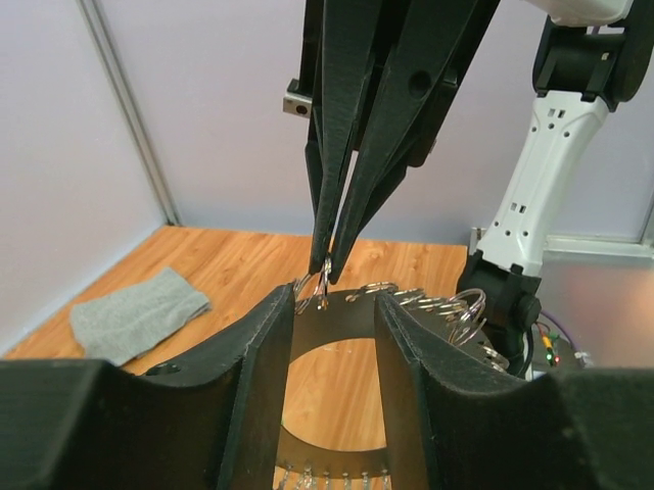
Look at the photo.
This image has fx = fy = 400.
(1) Depth to the spot at pixel x=203, y=72, please.
Solution: Its depth is about 788 millimeters.
(2) Give me the range from the camera to the spot at pixel x=389, y=238.
Solution: Maybe 869 millimeters.
(3) ok so the spot at pixel x=91, y=256 and the spot at pixel x=548, y=451, which one is further away from the camera in this shot
Solution: It's the spot at pixel x=91, y=256.
